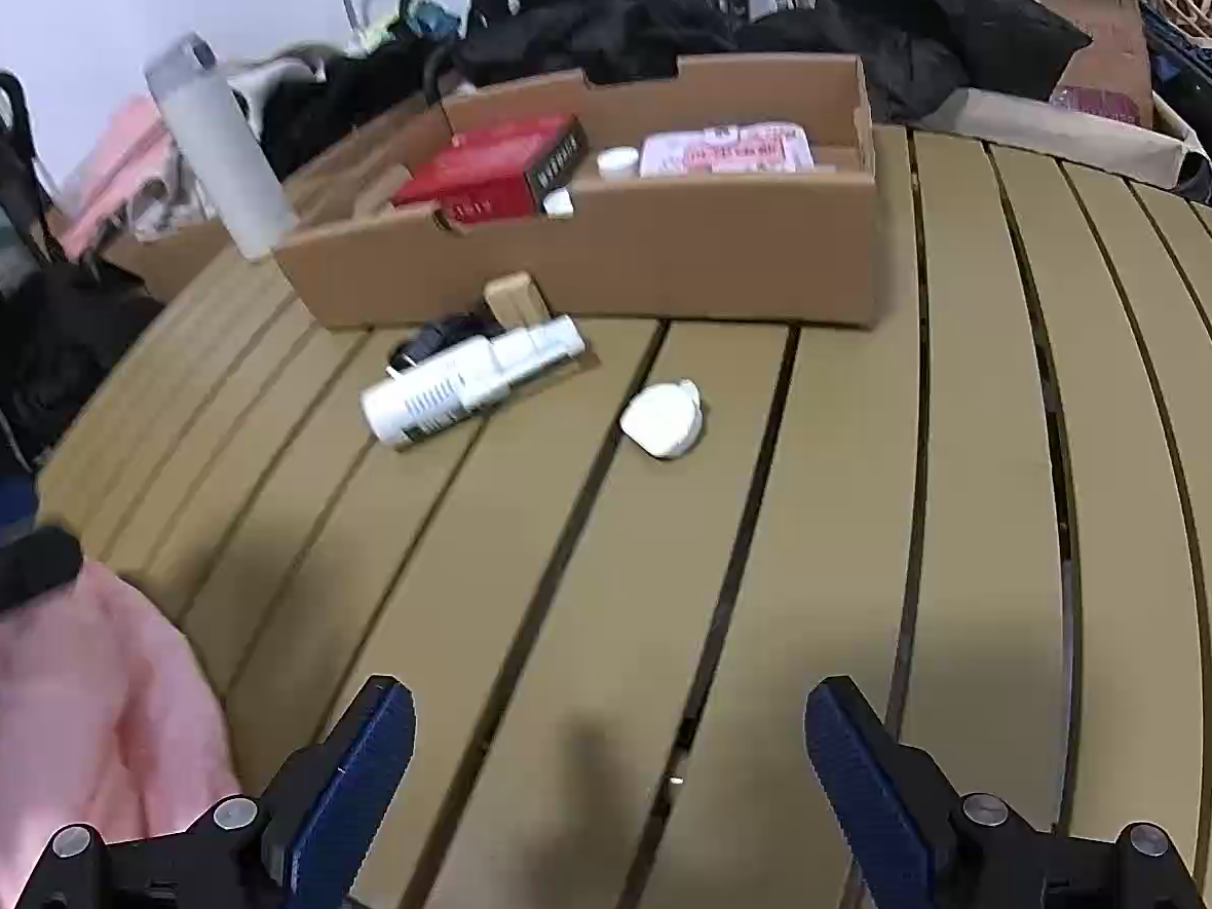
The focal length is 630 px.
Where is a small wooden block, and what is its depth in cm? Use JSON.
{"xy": [515, 294], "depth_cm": 27.3}
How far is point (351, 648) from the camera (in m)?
0.217
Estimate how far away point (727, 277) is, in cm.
25.0
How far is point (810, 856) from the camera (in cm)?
14.8
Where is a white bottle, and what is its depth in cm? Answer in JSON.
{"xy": [457, 388], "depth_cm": 25.7}
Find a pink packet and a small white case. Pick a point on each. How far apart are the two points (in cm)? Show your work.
Pink packet: pixel (721, 151), depth ≈ 33.9 cm
Small white case: pixel (664, 420), depth ≈ 23.1 cm
Difference in the image plane ≈ 19.5 cm
Depth difference = 33.9 - 23.1 = 10.8 cm
Distance = sqrt(difference in the image plane^2 + depth difference^2) = sqrt(19.5^2 + 10.8^2) = 22.3 cm
